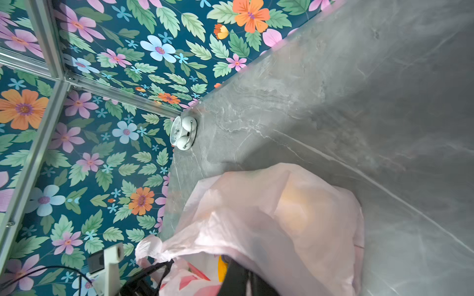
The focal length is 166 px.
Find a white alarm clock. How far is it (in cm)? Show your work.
Position in the image: (183, 133)
Opposite edges: (181, 149), (185, 116)
Span in pixels = √((185 - 181)² + (149 - 116)²) = 33 px
Physical span ≈ 10.7 cm
Distance = focal length × physical span / span in pixels = 166 × 10.7 / 33 = 53.8 cm
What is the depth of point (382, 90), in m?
0.208
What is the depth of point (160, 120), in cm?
78.6
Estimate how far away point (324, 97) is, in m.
0.262
